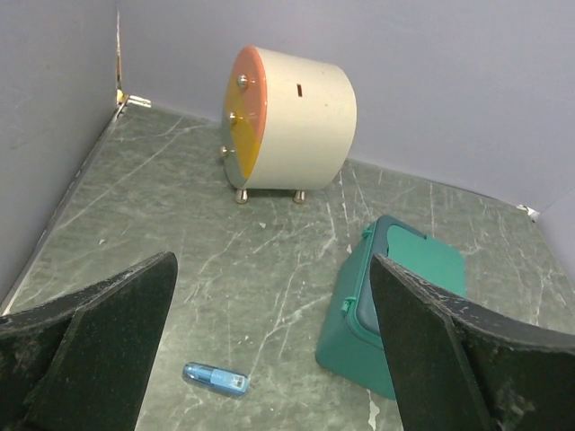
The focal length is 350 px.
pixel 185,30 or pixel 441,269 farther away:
Pixel 185,30
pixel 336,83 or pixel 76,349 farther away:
Pixel 336,83
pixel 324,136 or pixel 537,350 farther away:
Pixel 324,136
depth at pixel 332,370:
0.514 meters
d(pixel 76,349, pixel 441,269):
0.512 meters
